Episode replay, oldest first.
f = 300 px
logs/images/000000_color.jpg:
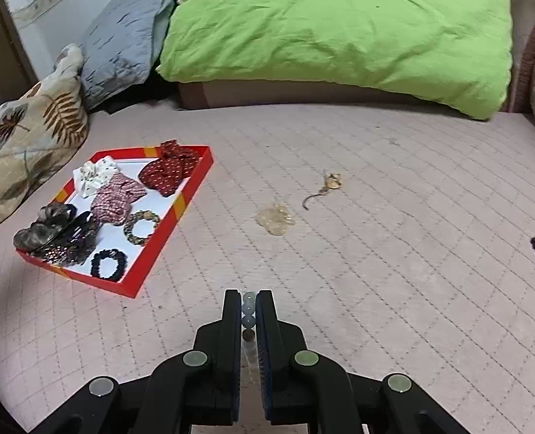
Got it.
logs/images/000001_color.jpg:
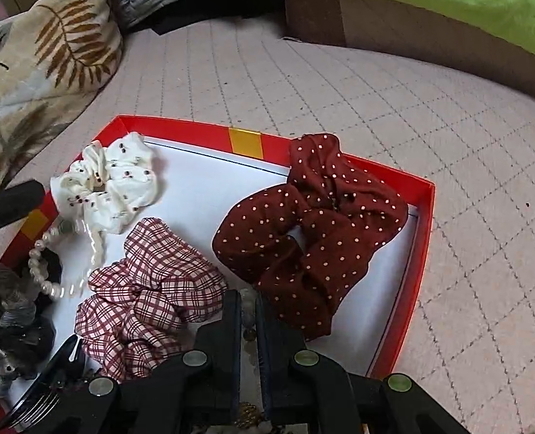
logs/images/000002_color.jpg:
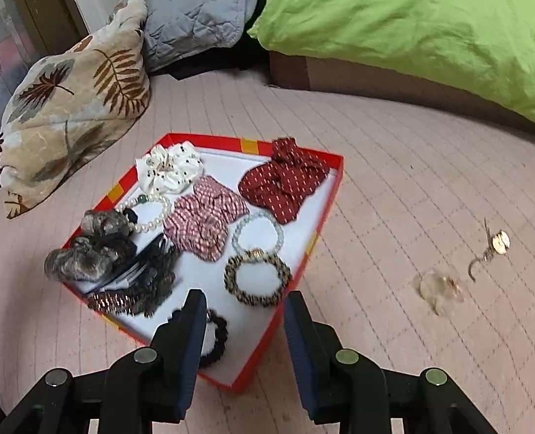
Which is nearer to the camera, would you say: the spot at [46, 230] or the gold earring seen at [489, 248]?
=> The gold earring seen at [489, 248]
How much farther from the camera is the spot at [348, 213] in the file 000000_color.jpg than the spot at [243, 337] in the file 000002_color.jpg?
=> 4.8 inches
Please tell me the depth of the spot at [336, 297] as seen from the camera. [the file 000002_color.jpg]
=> 9.9 inches
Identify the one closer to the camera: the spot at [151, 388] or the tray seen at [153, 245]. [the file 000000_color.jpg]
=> The spot at [151, 388]
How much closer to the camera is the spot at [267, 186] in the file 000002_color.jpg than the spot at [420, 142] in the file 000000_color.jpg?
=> 4.4 inches
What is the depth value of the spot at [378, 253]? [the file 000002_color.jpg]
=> 10.8 inches
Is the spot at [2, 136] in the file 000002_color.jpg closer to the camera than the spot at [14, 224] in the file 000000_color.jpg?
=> Yep
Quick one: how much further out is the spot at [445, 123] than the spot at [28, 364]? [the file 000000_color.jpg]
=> 8.7 inches
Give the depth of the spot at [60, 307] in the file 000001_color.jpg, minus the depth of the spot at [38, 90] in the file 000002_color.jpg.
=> -9.2 inches
